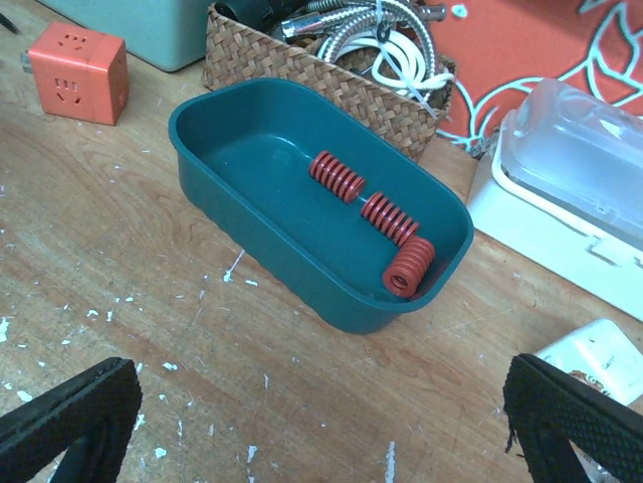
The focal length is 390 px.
What distance is point x=582, y=16 from the camera at? Answer in a sentence. The image puts point x=582, y=16 at a depth of 42.9 cm.
Checking: how far is point x=458, y=209 from my camera right now? Answer in a sentence. The camera sees point x=458, y=209 at a depth of 33.5 cm.
Please identify which of point x=407, y=207 and point x=56, y=357 is nearest the camera. Answer in a sentence. In the comparison between point x=407, y=207 and point x=56, y=357, the closer to the camera is point x=56, y=357.
